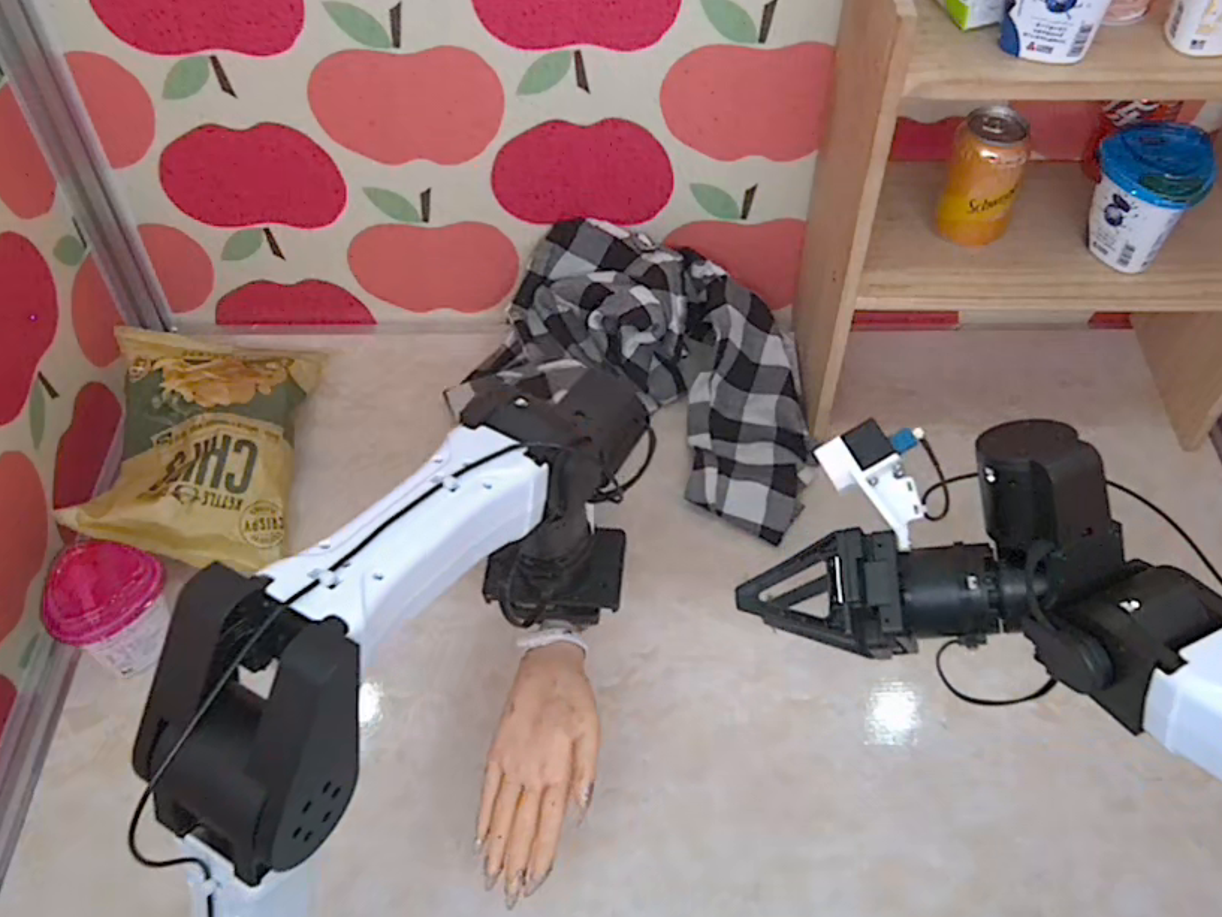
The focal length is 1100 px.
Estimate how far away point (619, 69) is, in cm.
103.4
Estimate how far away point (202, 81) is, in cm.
103.7
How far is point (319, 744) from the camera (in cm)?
49.7
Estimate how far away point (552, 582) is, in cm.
77.9
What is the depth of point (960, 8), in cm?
83.1
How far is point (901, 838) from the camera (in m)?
0.885
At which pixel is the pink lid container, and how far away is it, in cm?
(91, 588), 90.7 cm
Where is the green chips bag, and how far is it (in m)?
(205, 468), 1.016 m
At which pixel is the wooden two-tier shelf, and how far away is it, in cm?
(946, 172), 96.6 cm
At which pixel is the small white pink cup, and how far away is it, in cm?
(1134, 6), 84.0 cm
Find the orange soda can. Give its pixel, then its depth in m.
(986, 165), 0.931 m
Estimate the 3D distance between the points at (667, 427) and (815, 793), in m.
0.406
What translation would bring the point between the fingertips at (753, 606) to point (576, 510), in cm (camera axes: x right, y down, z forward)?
-11.6, -6.6, -3.4
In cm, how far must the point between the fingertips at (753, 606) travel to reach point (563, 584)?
14.2
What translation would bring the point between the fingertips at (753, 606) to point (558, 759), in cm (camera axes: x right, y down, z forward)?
-13.2, 12.1, 6.6
